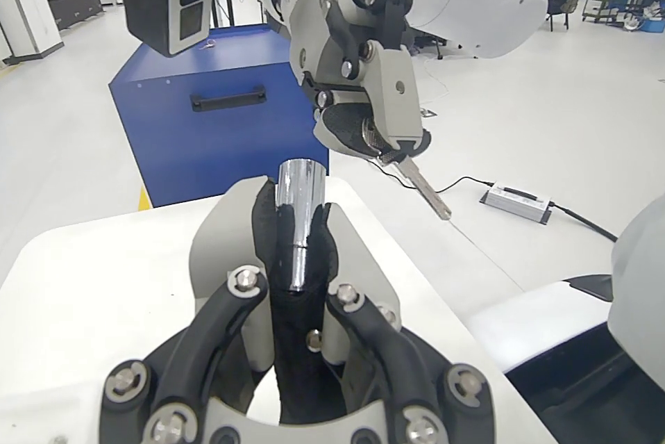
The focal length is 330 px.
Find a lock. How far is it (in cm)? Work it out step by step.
Position in the image: (301, 193)
Edges: (294, 290), (302, 158)
Span in the image = √((302 − 294)² + (290 − 158)²) = 132 px
Actual span ≈ 4.9 cm
Depth = focal length × actual span ÷ span in the image = 330 × 4.9 ÷ 132 = 12.3 cm
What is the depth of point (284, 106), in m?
0.66
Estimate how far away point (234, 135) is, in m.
0.66
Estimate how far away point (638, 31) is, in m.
4.68
